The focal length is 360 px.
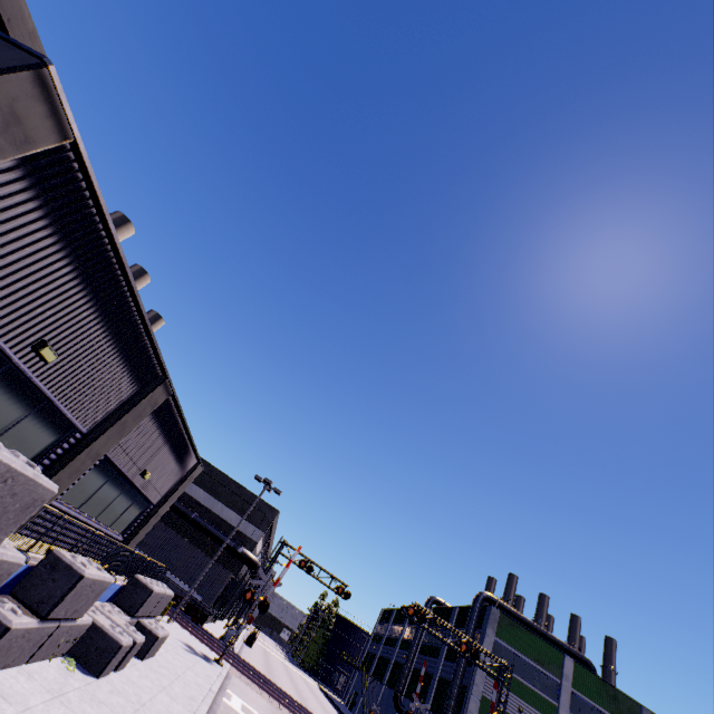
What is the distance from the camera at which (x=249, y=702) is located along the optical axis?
62.6 feet

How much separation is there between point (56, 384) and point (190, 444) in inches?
337

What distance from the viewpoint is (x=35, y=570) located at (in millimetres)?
7621

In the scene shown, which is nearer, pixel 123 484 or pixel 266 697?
pixel 123 484

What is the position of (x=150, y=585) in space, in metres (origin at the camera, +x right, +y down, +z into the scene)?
(-7.54, 8.31, 13.01)

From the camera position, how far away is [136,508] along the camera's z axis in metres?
14.7

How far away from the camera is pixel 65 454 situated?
9219 mm

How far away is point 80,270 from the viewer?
6.94 metres

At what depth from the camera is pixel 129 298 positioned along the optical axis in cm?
838

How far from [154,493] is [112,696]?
24.1 feet

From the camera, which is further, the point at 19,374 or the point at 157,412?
the point at 157,412

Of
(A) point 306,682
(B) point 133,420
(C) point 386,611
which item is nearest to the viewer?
(B) point 133,420

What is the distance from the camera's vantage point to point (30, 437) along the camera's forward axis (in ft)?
26.7

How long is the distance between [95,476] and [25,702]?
5.69 metres

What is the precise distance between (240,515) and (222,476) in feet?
14.6

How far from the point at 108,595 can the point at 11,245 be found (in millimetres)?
12084

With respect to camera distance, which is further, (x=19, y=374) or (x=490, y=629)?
(x=490, y=629)

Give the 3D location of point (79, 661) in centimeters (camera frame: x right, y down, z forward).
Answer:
(-713, 782, 919)

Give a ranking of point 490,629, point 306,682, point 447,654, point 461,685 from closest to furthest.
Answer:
point 461,685
point 490,629
point 447,654
point 306,682

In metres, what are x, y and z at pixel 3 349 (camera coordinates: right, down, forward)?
(-6.37, -0.13, 6.44)

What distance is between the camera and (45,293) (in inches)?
258

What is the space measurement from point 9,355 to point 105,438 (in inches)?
164

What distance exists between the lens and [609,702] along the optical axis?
33938 millimetres
